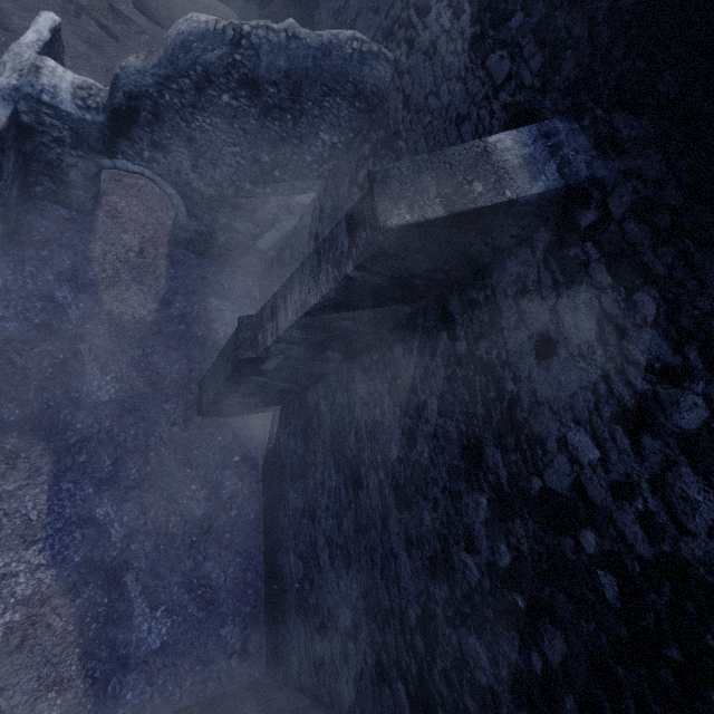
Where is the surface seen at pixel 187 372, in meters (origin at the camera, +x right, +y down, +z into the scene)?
(-2.92, 0.26, 6.17)

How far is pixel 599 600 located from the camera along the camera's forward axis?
2090 millimetres

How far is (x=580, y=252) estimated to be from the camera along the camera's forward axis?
8.16 feet

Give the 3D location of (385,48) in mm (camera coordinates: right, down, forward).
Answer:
(405, -4395, 5086)

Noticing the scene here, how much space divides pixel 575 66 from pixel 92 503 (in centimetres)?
691

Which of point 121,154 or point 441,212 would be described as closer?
point 441,212

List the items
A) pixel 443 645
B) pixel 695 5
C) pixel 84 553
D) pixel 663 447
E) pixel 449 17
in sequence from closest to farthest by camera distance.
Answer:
1. pixel 663 447
2. pixel 695 5
3. pixel 443 645
4. pixel 449 17
5. pixel 84 553

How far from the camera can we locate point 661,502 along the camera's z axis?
1.94 metres

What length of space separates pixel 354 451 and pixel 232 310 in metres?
4.41

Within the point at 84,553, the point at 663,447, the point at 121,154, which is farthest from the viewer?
the point at 121,154

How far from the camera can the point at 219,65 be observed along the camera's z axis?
4523mm

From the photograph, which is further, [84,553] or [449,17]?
[84,553]

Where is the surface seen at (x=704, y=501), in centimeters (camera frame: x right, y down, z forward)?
(176, 73, 181)

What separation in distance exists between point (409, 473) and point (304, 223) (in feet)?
15.9

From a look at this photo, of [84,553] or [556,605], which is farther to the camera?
[84,553]

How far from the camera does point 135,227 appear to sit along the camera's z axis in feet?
22.1

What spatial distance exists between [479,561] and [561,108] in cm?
355

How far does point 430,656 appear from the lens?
9.66ft

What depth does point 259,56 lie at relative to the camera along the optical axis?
14.8 feet

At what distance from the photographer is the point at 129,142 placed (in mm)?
5270

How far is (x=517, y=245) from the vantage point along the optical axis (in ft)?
9.50

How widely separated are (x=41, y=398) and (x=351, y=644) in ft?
16.4

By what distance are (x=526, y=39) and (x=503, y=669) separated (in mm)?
5025
